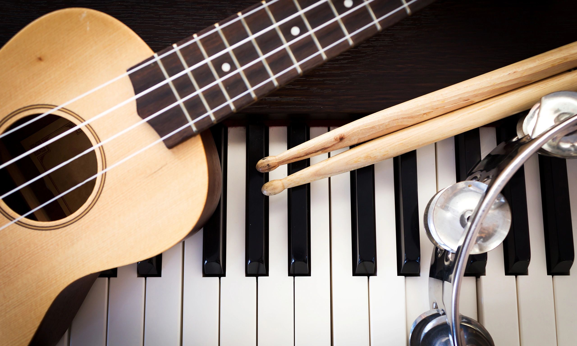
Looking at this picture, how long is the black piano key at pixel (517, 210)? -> 9.8 cm
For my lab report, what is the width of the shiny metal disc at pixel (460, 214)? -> 4.4 cm
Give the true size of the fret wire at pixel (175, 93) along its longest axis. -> 4.7 cm
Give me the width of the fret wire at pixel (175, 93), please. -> 0.2 cm
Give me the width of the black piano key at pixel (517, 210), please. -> 0.9 cm
